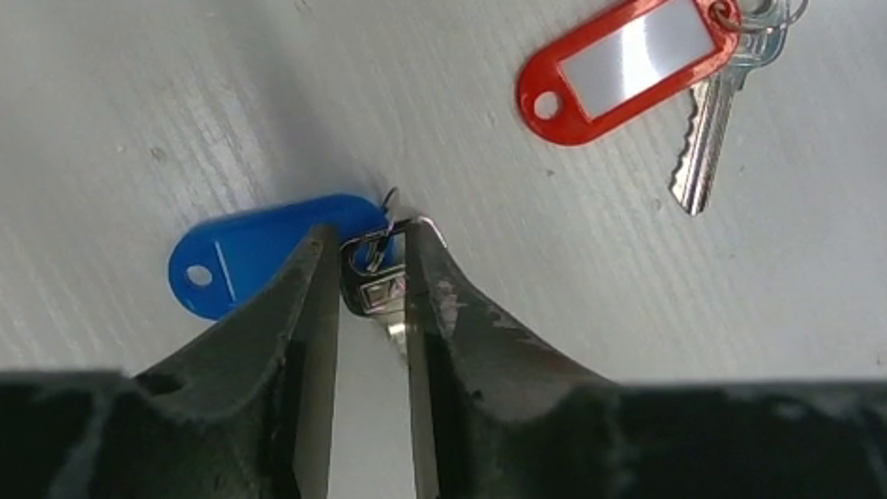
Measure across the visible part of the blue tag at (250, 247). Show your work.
True span ≈ 4.4 cm
Opposite edges: (172, 292), (347, 193)
Span in the image = √((347 − 172)² + (292 − 193)²) = 201 px
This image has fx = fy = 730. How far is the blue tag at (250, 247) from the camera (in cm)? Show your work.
Distance = focal length × true span ÷ span in the image = 730 × 4.4 ÷ 201 = 16.0 cm
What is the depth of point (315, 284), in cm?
11.0
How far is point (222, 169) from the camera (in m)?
0.155
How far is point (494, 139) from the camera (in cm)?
15.5
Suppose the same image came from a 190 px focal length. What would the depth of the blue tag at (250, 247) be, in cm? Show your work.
Distance = focal length × true span ÷ span in the image = 190 × 4.4 ÷ 201 = 4.2 cm
